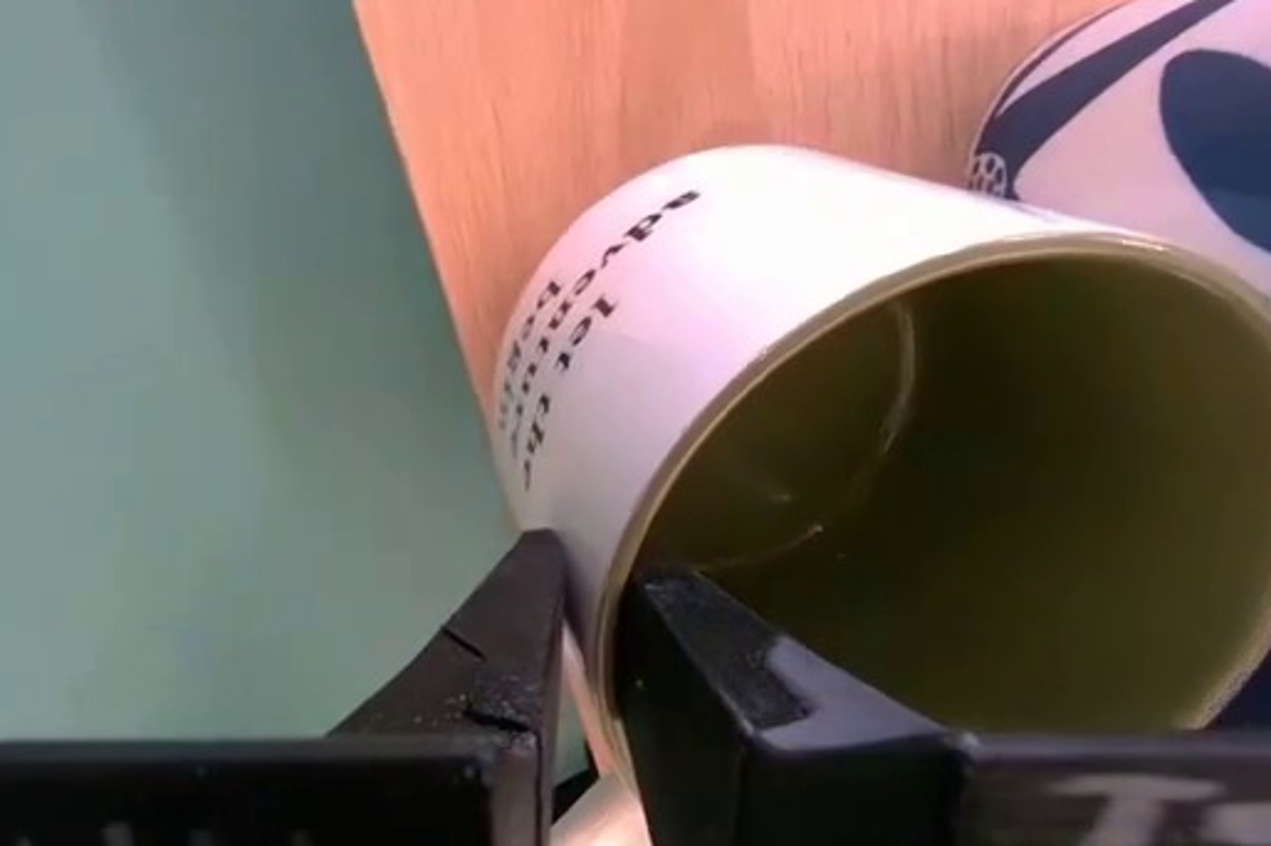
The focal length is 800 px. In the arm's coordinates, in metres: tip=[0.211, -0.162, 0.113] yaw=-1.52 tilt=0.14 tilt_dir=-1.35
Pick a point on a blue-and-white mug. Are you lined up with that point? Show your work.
Blue-and-white mug: at (1156, 97)
Going straight down, the gripper lands at: (510, 366)
Error right in the image ≈ 0.092 m
Error up in the image ≈ 0.064 m
Image right, in the arm's axes = (cos(yaw), sin(yaw)) = (cos(-1.52), sin(-1.52)) = (0.051, -0.999)
Image up, in the arm's axes = (-sin(yaw), cos(yaw)) = (0.999, 0.051)
Move = error right · image right + error up · image up = 0.092 · (0.051, -0.999) + 0.064 · (0.999, 0.051) = (0.069, -0.089) m
New position = tip + move = (0.211, -0.162) + (0.069, -0.089) = (0.280, -0.251) m
Distance to move = √(0.069² + (-0.089)²) = 0.113 m
Lined up (within 0.02 m)? 0.113 ≥ 0.02, so no
